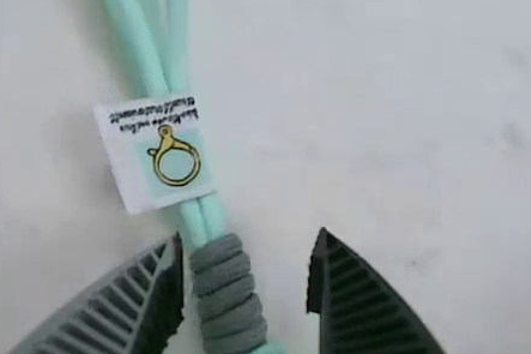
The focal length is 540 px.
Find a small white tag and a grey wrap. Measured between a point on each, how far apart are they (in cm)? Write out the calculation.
Small white tag: pixel (152, 137), depth ≈ 14.4 cm
Grey wrap: pixel (229, 306), depth ≈ 14.0 cm
Difference in the image plane ≈ 4.8 cm
Depth difference = 14.4 - 14.0 = 0.4 cm
Total distance = √(difference in the image plane² + depth difference²) = √(4.8² + 0.4²) = 4.8 cm
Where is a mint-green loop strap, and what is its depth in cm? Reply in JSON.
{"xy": [155, 45], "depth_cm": 15.5}
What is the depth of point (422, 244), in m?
0.152
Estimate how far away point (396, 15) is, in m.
0.155
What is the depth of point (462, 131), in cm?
15.3
